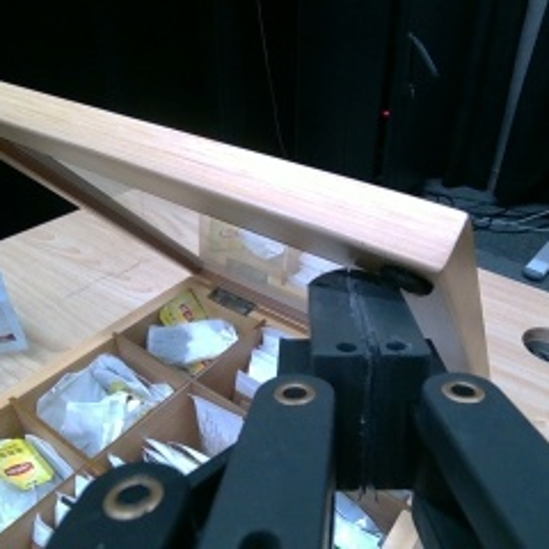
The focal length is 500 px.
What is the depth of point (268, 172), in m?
0.101
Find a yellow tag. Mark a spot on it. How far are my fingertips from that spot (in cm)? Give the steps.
Where the fingertips would meet: at (347, 303), depth ≈ 11.2 cm
Yellow tag: at (10, 458), depth ≈ 25.6 cm
Forward = object depth − fingertip depth = 25.6 − 11.2 = 14.4 cm
Right of the fingertips ≈ -16.3 cm
Down from the fingertips ≈ 8.9 cm
Total distance = √(forward² + right² + down²) = √(14.4² + (-16.3)² + 8.9²) = 23.5 cm
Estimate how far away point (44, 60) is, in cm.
92.4
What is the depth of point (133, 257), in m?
0.535
